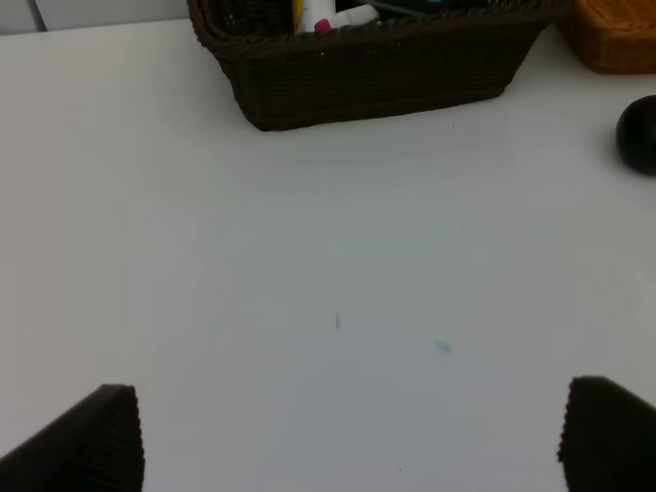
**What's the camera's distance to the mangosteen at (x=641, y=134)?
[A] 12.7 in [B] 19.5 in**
[B]

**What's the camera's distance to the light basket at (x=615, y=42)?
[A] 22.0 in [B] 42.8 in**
[A]

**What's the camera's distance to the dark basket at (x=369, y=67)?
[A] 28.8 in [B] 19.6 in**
[B]

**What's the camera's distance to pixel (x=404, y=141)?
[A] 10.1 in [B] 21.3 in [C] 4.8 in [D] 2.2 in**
[B]

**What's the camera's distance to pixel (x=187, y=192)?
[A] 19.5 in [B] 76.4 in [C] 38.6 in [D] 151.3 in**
[A]

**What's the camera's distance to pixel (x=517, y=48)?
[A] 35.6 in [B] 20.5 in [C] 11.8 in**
[B]

